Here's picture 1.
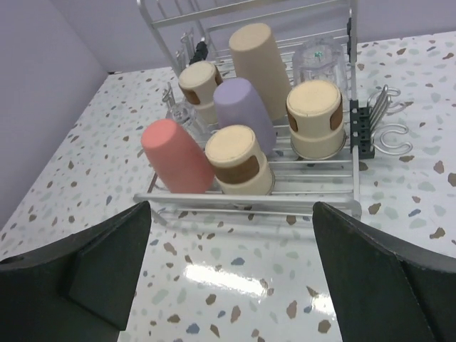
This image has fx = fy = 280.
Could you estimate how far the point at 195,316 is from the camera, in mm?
369 millimetres
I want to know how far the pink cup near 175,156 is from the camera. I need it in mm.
358 millimetres
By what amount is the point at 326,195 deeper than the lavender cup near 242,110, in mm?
55 millimetres
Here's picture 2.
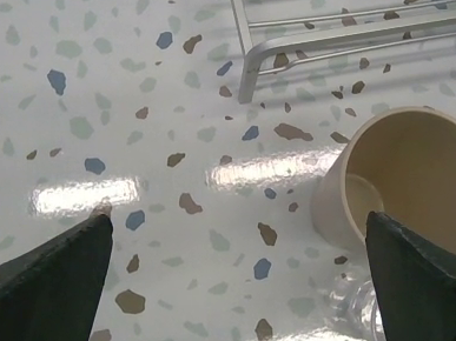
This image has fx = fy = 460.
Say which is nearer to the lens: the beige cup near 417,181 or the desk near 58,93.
The beige cup
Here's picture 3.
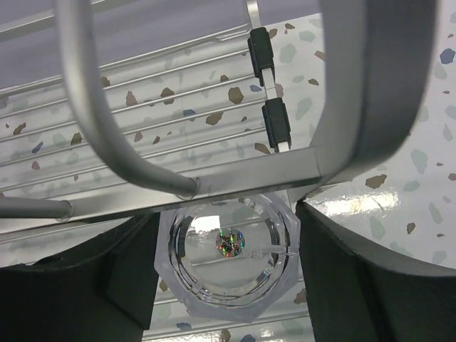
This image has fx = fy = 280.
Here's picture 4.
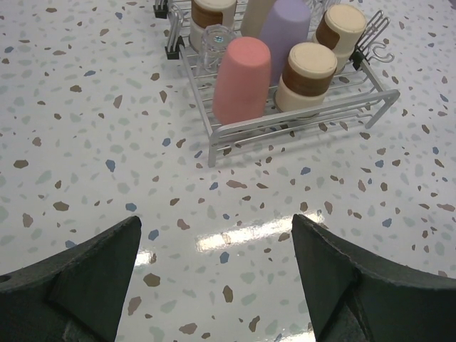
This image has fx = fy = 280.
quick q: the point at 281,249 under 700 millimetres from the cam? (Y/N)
Y
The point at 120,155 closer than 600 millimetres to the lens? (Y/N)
Y
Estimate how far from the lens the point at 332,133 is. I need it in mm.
480 millimetres
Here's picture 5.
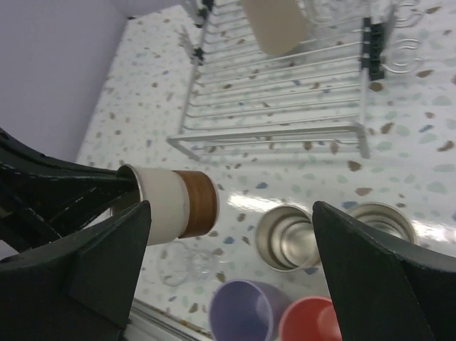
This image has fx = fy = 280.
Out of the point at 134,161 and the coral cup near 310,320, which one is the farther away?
The point at 134,161
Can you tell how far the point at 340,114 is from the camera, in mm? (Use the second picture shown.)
368 millimetres
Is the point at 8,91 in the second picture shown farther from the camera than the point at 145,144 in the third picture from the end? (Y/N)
Y
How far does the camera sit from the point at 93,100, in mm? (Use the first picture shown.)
774 millimetres
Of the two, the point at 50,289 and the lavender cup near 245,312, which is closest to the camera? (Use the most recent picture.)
The point at 50,289
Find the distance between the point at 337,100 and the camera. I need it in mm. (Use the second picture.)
370 millimetres
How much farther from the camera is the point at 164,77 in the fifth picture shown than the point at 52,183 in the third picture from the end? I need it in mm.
371 millimetres
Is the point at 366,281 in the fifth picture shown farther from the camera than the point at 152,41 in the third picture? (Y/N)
N
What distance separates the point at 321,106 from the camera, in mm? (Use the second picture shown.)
368 millimetres
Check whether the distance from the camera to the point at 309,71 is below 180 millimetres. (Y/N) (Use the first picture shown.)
N
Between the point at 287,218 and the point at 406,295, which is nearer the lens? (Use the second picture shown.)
The point at 406,295
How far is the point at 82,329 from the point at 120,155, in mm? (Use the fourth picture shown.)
358 millimetres
